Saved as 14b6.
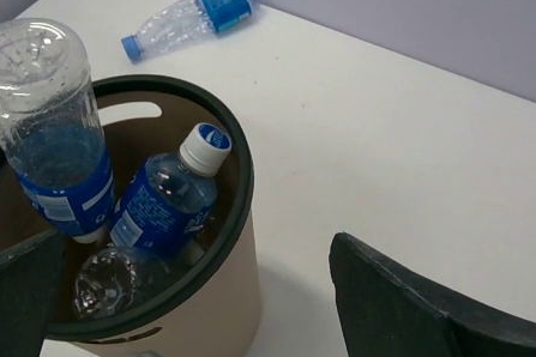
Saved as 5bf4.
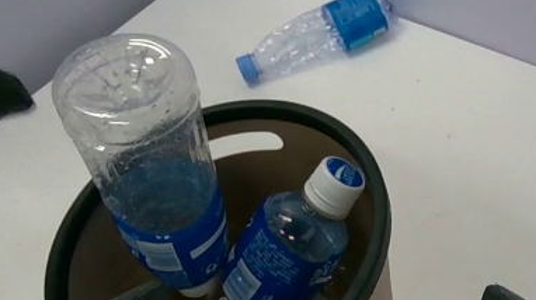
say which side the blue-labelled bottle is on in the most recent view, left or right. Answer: left
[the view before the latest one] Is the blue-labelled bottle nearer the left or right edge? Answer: left
